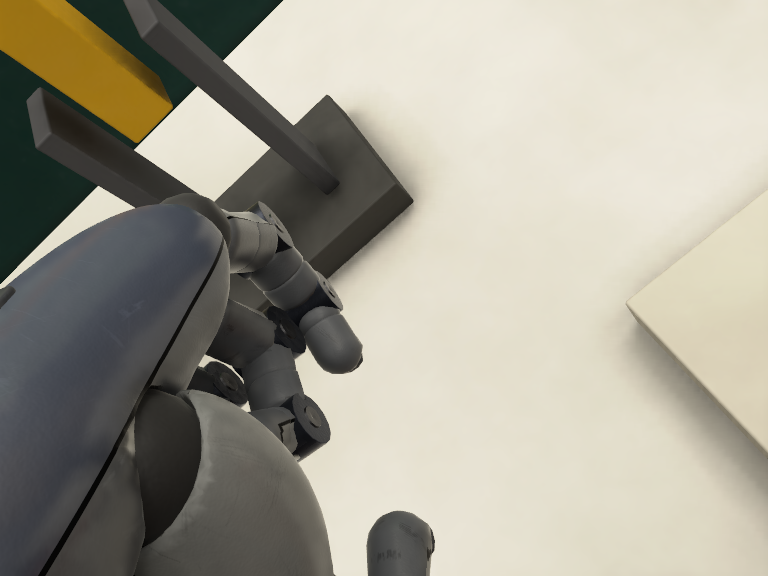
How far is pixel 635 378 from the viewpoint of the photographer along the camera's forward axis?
39.2 centimetres

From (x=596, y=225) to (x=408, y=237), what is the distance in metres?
0.14

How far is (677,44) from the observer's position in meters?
0.47

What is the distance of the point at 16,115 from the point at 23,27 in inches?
74.22

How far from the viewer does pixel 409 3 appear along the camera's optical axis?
634 mm

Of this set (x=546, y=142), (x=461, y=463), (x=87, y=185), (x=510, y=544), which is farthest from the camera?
(x=87, y=185)

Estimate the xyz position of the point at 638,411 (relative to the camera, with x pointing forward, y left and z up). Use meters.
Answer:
(0.384, -0.144, -0.070)

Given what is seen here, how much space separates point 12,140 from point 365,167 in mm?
1903

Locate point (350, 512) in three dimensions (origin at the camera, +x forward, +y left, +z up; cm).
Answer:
(45.6, 2.2, -15.0)

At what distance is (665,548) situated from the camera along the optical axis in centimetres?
35.1

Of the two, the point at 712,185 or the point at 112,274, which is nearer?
the point at 112,274

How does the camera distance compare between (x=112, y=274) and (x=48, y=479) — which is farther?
(x=112, y=274)

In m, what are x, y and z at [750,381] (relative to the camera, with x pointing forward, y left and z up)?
(0.333, -0.179, -0.046)

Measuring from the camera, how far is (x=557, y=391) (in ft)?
1.36

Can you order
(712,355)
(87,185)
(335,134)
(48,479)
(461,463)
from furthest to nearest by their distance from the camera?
(87,185)
(335,134)
(461,463)
(712,355)
(48,479)

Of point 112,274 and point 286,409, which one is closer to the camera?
point 112,274

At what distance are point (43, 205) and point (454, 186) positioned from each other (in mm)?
2082

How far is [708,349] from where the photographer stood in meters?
0.35

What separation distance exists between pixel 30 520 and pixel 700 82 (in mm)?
472

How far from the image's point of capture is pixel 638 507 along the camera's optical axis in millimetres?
365

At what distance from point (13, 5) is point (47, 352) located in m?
0.36

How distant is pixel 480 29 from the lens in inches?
22.48

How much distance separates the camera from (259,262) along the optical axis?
0.570 ft
